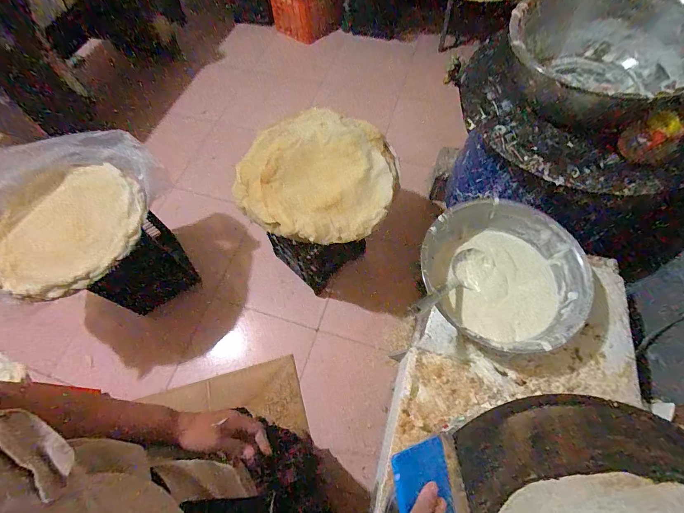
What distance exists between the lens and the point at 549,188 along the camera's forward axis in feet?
2.609

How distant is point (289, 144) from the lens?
3.772 feet

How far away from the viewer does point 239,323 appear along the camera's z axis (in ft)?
4.683

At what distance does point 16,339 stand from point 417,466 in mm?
1577

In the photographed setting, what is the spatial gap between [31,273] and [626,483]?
138.6 centimetres

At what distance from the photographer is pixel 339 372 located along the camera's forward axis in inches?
52.57

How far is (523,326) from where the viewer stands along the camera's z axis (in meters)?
0.775

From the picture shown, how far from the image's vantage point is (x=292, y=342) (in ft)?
4.627

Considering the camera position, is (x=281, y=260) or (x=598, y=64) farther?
(x=281, y=260)

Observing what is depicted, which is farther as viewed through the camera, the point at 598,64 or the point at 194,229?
the point at 194,229

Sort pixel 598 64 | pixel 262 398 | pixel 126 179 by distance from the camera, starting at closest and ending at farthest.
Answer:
pixel 598 64, pixel 126 179, pixel 262 398

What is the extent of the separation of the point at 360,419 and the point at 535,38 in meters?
1.332

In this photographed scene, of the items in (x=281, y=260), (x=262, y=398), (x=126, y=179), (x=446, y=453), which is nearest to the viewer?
(x=446, y=453)

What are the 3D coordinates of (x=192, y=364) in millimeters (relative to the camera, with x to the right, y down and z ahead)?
(-627, 452, 1388)

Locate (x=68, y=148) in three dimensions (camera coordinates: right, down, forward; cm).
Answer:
(-88.8, -35.1, 107.6)

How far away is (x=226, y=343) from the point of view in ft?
4.632

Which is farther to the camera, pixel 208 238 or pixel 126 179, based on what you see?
pixel 208 238

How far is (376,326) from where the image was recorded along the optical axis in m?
1.378

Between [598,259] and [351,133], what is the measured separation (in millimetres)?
823

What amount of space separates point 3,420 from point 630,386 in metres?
1.032

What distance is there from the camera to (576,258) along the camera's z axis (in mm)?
780

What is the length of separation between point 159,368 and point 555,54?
5.680 feet

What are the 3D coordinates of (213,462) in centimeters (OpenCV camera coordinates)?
(-18.4, 29.5, 47.3)
